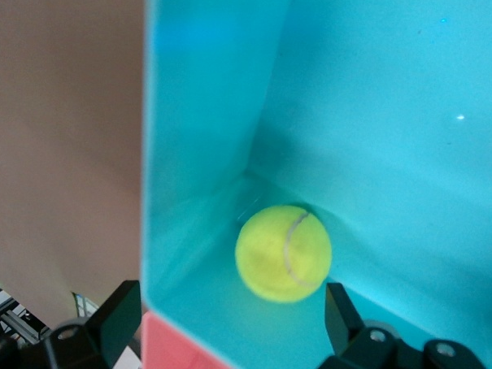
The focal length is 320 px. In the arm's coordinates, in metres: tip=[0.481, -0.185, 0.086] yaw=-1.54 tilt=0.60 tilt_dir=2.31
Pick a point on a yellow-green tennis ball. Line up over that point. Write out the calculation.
Yellow-green tennis ball: at (284, 250)
Spot straight below the gripper: (270, 240)
Offset right in the image ≈ 0.010 m
Offset up in the image ≈ -0.004 m
Image right, in the arm's axes = (cos(yaw), sin(yaw)) = (cos(-1.54), sin(-1.54)) = (0.031, -1.000)
Image up, in the arm's axes = (-sin(yaw), cos(yaw)) = (1.000, 0.031)
Move = offset right × image right + offset up × image up = 0.010 × (0.031, -1.000) + (-0.004) × (1.000, 0.031) = (-0.004, -0.010) m
Goal = tip + move = (0.481, -0.185) + (-0.004, -0.010) = (0.477, -0.195) m
Distance to move = √((-0.004)² + (-0.010)²) = 0.011 m
Lined up before the move (within 0.02 m)? 0.011 < 0.02, so yes
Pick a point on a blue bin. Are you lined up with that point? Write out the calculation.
Blue bin: at (354, 100)
Spot straight below the gripper: (270, 240)
Offset right in the image ≈ 0.033 m
Offset up in the image ≈ 0.083 m
Image right, in the arm's axes = (cos(yaw), sin(yaw)) = (cos(-1.54), sin(-1.54)) = (0.031, -1.000)
Image up, in the arm's axes = (-sin(yaw), cos(yaw)) = (1.000, 0.031)
Move = offset right × image right + offset up × image up = 0.033 × (0.031, -1.000) + 0.083 × (1.000, 0.031) = (0.084, -0.030) m
Goal = tip + move = (0.481, -0.185) + (0.084, -0.030) = (0.565, -0.215) m
Distance to move = √(0.084² + (-0.030)²) = 0.089 m
Lined up (within 0.02 m)? 0.089 ≥ 0.02, so no
